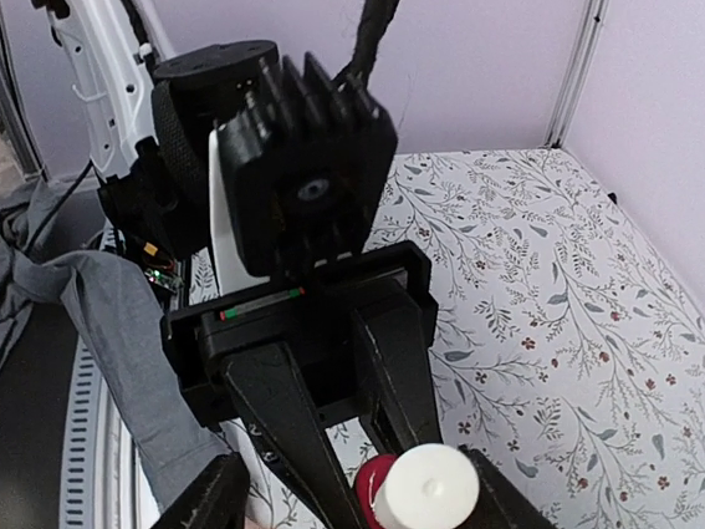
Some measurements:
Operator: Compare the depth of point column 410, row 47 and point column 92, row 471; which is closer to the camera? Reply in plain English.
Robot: When point column 410, row 47 and point column 92, row 471 are compared by distance to the camera, the closer is point column 92, row 471.
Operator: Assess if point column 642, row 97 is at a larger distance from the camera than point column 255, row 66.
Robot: Yes.
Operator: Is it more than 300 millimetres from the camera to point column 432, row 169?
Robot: Yes.
